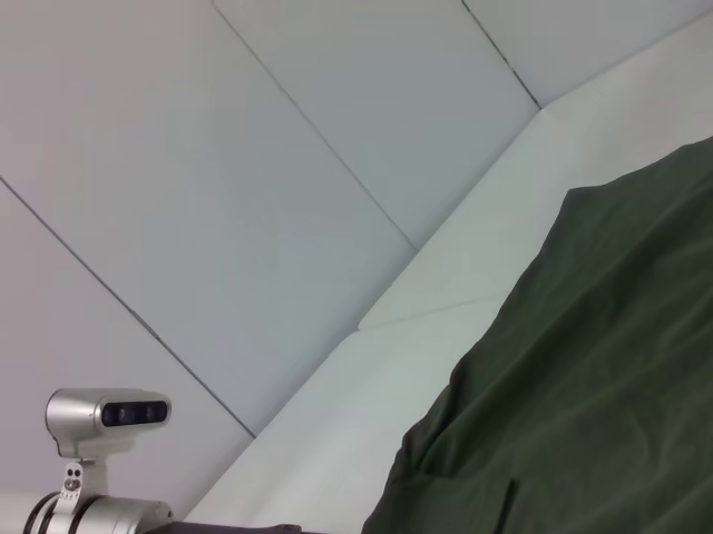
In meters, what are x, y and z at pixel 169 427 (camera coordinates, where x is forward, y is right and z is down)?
(0.858, -0.244, 0.199)

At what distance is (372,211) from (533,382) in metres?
0.591

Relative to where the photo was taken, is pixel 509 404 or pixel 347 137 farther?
pixel 347 137

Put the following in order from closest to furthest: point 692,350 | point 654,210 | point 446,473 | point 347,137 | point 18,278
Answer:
point 692,350, point 446,473, point 654,210, point 18,278, point 347,137

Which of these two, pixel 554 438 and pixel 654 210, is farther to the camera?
pixel 654 210

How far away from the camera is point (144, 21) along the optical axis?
2.980 ft

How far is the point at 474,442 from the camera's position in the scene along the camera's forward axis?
0.478 meters

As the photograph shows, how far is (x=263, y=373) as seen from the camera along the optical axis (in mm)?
926

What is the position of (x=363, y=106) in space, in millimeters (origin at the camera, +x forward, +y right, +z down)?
(1059, 1, -257)

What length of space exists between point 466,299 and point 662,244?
0.259 meters

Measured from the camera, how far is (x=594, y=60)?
1102 mm

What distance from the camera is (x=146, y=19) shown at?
91.1 centimetres

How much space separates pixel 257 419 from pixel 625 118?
0.616m

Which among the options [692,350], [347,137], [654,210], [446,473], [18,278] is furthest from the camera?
[347,137]

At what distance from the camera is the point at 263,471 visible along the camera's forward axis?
2.508 ft

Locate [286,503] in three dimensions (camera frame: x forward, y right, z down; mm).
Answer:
(647, -73, 223)

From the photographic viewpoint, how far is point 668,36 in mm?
1001

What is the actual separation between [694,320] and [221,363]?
2.061 feet

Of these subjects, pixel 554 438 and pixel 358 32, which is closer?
pixel 554 438

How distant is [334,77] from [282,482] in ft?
2.037

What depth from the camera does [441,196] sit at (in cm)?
110.8

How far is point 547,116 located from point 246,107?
0.512m

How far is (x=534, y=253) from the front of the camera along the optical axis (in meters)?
0.713
